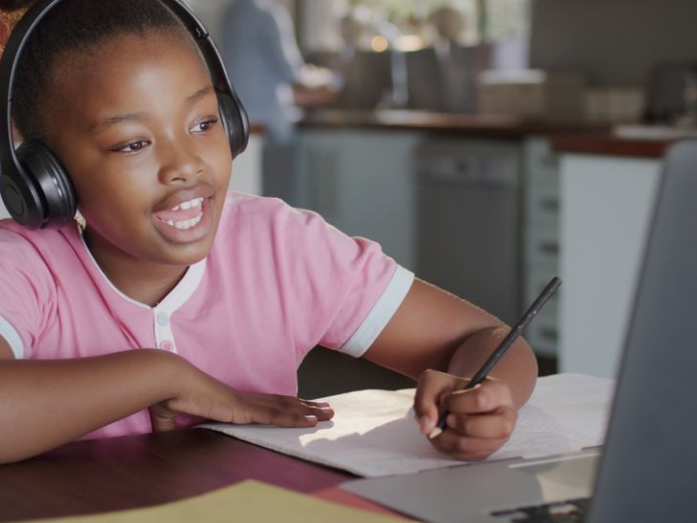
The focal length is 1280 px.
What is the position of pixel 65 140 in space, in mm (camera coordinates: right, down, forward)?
(-256, -109, 1161)

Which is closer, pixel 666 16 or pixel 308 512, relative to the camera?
pixel 308 512

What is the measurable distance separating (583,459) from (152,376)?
13.5 inches

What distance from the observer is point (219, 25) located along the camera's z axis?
5.88 metres

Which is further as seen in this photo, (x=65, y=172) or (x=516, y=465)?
(x=65, y=172)

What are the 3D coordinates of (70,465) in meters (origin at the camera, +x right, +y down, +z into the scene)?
(-0.20, 0.15, 0.94)

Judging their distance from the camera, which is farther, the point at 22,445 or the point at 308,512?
the point at 22,445

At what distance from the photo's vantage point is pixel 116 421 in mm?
1088

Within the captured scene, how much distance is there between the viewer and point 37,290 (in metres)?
1.21

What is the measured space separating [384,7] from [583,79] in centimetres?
138

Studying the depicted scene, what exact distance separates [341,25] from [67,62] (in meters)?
5.14

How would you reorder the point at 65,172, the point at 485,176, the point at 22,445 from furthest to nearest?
the point at 485,176 > the point at 65,172 > the point at 22,445

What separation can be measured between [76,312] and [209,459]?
35 cm

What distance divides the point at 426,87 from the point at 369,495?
5091 mm

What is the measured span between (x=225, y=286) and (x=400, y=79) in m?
4.75

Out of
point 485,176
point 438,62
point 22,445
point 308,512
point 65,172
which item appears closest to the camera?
point 308,512

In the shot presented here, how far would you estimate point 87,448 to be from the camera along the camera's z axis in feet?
3.26

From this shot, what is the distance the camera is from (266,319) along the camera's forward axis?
131 cm

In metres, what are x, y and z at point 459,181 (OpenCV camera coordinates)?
(0.41, -0.30, 4.75)

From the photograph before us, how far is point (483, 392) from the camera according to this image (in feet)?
3.09

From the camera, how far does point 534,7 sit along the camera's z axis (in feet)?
18.1

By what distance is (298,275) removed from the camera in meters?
1.33

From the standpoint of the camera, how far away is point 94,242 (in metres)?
1.27
